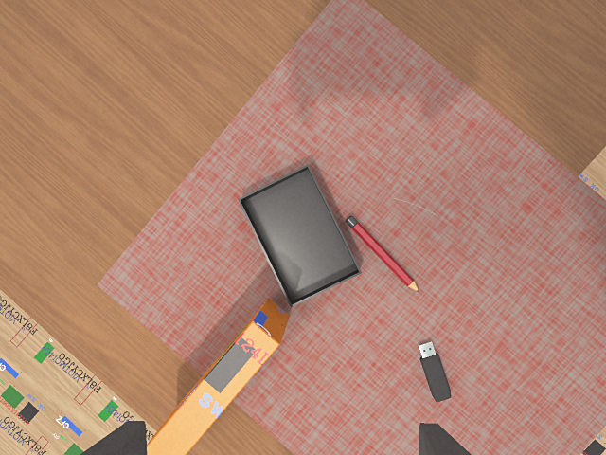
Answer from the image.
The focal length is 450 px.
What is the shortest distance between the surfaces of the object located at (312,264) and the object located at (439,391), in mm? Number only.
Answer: 84
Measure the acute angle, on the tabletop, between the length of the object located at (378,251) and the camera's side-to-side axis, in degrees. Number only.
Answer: 46
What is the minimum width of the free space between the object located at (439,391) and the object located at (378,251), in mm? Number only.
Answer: 45
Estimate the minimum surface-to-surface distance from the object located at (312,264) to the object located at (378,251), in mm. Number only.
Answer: 7
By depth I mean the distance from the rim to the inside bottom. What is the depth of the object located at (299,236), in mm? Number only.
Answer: 20
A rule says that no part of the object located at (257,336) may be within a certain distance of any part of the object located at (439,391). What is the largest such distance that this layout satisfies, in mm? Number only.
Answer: 117
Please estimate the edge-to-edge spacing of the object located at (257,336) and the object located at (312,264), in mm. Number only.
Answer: 10
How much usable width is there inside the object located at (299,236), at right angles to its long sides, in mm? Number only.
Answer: 65
